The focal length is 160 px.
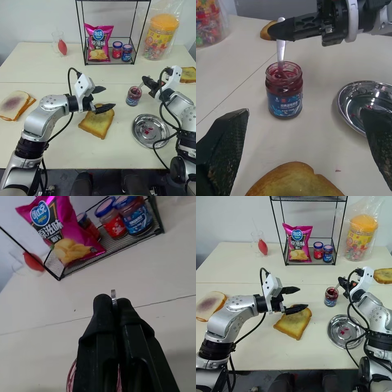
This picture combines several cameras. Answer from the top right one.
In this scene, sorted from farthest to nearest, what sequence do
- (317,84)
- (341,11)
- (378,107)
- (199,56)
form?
(199,56), (317,84), (378,107), (341,11)

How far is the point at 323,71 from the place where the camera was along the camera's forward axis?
378 millimetres

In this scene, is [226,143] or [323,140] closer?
[226,143]

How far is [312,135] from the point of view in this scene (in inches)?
9.66

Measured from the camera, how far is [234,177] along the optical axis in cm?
7.5

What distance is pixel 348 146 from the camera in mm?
231

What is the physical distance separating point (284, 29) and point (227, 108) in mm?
171

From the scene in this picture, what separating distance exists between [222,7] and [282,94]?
47.5 cm

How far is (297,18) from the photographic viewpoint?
204 mm

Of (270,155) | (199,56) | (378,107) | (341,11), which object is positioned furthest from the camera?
(199,56)

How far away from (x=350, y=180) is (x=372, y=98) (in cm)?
15.7

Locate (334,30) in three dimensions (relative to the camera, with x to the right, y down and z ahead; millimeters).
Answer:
(50, -84, 203)

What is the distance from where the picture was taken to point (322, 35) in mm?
212

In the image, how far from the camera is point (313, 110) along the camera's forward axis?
0.285 meters

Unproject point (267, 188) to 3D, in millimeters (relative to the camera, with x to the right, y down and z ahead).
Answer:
(-29, 97, 172)

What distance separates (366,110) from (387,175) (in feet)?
0.114

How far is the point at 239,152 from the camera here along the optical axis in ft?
0.268

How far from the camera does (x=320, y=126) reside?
258mm

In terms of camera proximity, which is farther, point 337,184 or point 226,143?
point 337,184

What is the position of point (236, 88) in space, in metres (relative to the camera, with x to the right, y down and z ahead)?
(-0.118, -0.019, 0.332)

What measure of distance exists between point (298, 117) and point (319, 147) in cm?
6.3

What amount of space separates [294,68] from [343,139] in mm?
128
